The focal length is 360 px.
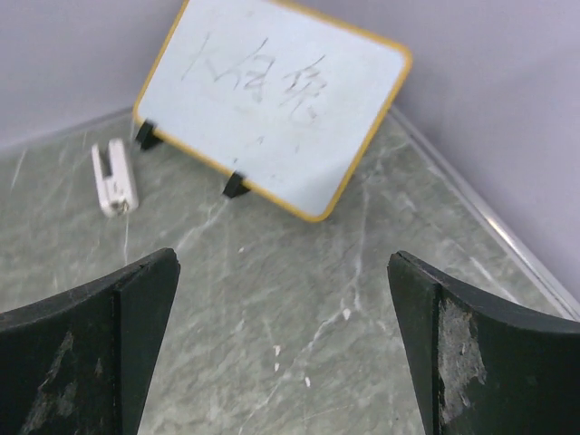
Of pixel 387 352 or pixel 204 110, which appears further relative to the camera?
pixel 204 110

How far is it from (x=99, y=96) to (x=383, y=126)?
0.408 m

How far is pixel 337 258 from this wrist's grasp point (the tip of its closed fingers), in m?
0.251

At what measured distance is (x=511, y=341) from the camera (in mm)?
65

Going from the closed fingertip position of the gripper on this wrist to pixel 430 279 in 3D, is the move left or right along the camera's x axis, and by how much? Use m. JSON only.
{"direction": "right", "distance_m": 0.042}

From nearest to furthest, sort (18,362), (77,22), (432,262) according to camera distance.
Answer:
(18,362)
(432,262)
(77,22)

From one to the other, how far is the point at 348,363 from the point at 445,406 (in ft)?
0.846

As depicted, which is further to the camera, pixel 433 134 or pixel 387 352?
pixel 433 134

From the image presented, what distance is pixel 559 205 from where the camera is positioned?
0.380m

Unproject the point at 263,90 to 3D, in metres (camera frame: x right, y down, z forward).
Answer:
(-0.039, -0.146, 0.418)

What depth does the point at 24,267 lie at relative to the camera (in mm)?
389

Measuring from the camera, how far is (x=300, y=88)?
405 millimetres

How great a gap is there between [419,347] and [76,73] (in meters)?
0.537

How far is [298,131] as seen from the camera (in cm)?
40.3

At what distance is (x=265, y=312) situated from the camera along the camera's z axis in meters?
0.362

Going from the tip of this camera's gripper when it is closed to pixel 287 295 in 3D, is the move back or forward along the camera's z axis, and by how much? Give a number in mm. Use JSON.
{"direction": "forward", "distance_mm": 222}

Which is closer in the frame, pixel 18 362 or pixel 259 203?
pixel 18 362

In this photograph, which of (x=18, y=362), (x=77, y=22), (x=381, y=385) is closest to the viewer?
(x=18, y=362)

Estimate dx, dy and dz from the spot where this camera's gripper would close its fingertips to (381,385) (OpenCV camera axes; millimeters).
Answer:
(81, 140, 176)

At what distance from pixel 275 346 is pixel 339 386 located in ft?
0.226

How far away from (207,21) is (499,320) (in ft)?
1.583

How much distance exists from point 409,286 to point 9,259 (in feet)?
1.485

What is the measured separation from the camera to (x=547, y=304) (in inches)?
14.33

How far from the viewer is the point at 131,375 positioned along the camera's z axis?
0.107 metres

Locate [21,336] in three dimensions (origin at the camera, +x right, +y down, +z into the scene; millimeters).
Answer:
(-52, 23, 66)

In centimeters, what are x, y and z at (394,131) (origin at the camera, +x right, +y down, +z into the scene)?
(13.6, -11.5, 49.4)

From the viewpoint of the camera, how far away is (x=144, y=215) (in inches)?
16.68
